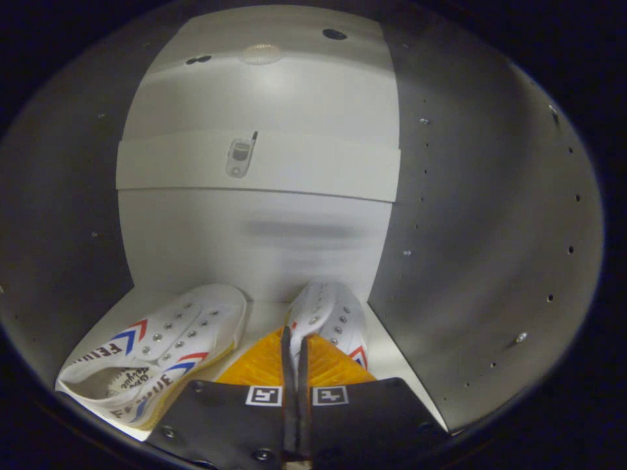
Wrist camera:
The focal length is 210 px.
the spot at pixel (x=401, y=209) depth ... 8.8 in
greater camera distance (the spot at pixel (x=256, y=258), the spot at pixel (x=144, y=318)) ... the spot at pixel (x=256, y=258)
the spot at pixel (x=368, y=170) z-depth ... 8.9 in
the spot at pixel (x=373, y=134) depth from viewpoint ... 8.5 in
the spot at pixel (x=392, y=151) camera depth ... 8.8 in
measured depth of the spot at pixel (x=268, y=326) ... 8.2 in
Euclidean distance the spot at pixel (x=401, y=209) to the spot at pixel (x=268, y=326) ... 8.1 in
